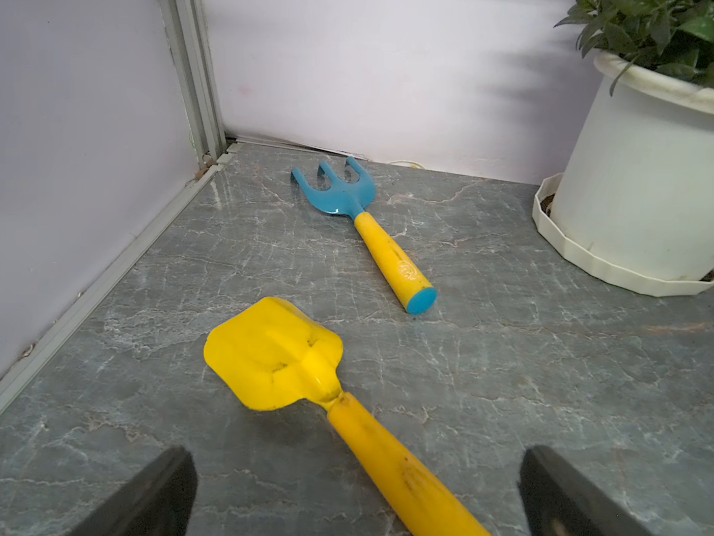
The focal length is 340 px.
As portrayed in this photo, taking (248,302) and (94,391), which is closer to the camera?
(94,391)

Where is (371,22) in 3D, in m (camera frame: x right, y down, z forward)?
(0.015, -0.242, 0.363)

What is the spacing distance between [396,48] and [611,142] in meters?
0.231

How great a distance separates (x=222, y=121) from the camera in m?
0.447

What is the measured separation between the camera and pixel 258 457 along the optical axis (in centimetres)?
18.3

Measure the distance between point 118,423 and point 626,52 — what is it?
384mm

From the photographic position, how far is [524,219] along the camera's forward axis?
0.357 m

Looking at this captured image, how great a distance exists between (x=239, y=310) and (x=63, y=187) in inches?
7.23

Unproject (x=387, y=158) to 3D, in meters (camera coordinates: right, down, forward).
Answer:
(0.039, -0.132, 0.445)

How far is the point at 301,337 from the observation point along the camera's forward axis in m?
0.209

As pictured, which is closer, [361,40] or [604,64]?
[604,64]

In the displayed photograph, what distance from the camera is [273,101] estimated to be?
0.425 m

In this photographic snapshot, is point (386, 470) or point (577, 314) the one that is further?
point (577, 314)

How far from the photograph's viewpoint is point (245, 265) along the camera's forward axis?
28.2 centimetres

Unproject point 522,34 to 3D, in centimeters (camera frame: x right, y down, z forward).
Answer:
(16.7, -22.0, 34.9)

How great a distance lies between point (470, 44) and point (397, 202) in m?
0.171

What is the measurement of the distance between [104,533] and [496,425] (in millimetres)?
197

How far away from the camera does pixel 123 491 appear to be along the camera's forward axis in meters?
0.073

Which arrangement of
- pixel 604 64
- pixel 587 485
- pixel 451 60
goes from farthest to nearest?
pixel 451 60
pixel 604 64
pixel 587 485

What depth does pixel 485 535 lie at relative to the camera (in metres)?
0.148

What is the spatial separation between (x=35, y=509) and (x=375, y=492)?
164 millimetres

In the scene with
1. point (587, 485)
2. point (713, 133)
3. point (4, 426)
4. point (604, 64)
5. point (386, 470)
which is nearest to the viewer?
point (587, 485)

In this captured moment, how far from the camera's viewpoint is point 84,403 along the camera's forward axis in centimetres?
19.7
